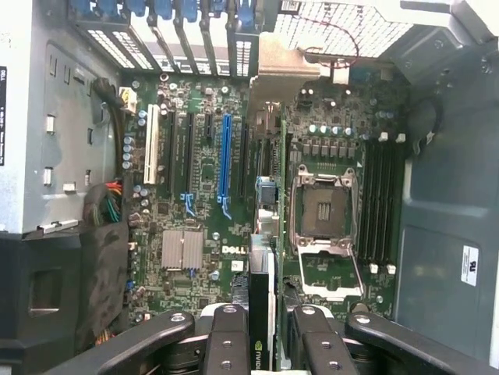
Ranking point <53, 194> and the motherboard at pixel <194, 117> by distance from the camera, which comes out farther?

the motherboard at pixel <194, 117>

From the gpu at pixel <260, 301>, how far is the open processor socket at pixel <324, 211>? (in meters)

around 0.243 meters

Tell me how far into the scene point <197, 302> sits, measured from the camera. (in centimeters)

around 35.3 centimeters

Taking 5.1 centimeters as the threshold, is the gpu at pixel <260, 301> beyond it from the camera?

yes

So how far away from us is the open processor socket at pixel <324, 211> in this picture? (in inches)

around 13.9 inches

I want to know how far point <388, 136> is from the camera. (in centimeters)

around 34.5 centimeters

